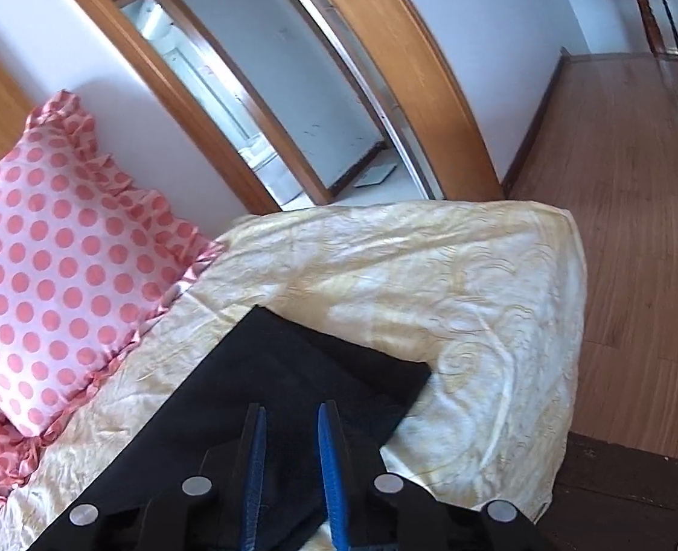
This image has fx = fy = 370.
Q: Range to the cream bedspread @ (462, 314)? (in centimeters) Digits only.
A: 20.9
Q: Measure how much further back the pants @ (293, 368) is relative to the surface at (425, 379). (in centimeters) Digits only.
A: 5.5
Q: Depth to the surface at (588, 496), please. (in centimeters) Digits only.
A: 27.9
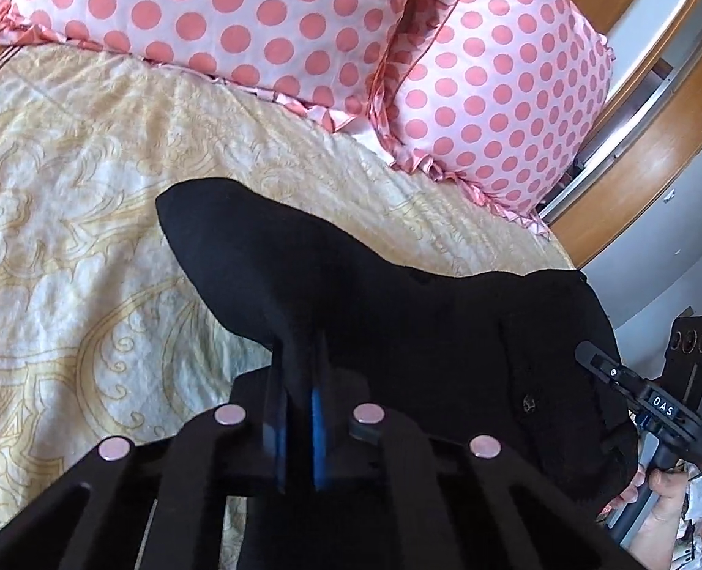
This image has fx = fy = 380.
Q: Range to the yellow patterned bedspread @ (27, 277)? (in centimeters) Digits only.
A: 12.5
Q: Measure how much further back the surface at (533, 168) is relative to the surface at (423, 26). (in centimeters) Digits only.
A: 10.7
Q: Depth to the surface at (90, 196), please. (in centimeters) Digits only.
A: 16.7
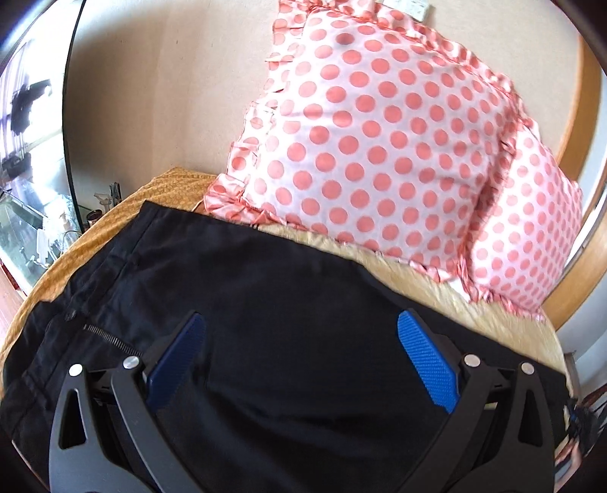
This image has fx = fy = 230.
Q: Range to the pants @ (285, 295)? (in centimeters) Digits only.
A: 25.1
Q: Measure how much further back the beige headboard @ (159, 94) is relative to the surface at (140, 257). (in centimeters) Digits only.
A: 14.1
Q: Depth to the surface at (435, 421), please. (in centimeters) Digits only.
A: 16.3
